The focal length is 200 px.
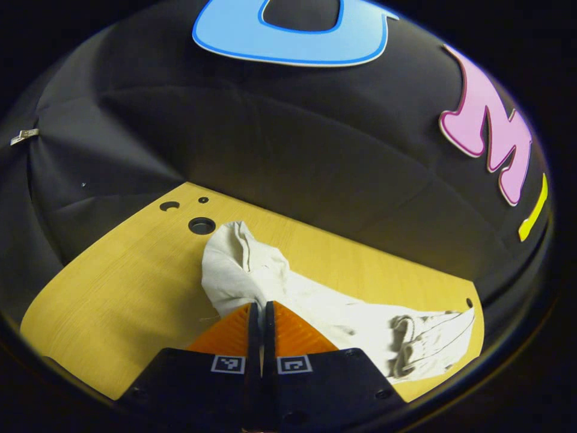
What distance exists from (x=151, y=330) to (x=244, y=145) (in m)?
0.35

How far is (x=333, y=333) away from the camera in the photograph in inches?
8.30

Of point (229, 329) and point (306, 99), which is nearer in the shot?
point (229, 329)

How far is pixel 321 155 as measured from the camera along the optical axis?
0.948 feet

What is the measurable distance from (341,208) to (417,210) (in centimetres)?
15.9

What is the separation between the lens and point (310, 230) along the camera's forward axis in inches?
17.32

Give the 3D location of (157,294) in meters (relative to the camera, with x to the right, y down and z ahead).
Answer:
(-0.174, 0.122, 0.197)

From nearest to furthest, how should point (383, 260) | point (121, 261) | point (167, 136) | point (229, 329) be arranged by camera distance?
point (229, 329) → point (121, 261) → point (167, 136) → point (383, 260)

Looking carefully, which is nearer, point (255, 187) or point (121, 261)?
point (121, 261)

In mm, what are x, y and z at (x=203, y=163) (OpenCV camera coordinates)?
(-176, -129, 363)

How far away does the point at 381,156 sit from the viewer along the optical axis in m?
0.26

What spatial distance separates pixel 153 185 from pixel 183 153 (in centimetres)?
16.9

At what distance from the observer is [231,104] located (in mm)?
244

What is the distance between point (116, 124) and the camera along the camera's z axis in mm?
265

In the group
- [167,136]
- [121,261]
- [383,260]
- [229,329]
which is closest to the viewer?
[229,329]

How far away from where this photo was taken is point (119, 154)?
0.32m

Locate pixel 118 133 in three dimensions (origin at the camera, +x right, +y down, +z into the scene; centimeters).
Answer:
(-39.7, -23.6, 28.4)

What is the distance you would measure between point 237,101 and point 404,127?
0.827 feet

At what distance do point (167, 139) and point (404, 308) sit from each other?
2.007 ft

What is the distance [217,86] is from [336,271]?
16.58 inches

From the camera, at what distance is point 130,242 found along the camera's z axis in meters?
0.25

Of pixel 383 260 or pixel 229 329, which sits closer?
pixel 229 329

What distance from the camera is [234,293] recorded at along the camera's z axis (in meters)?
0.14
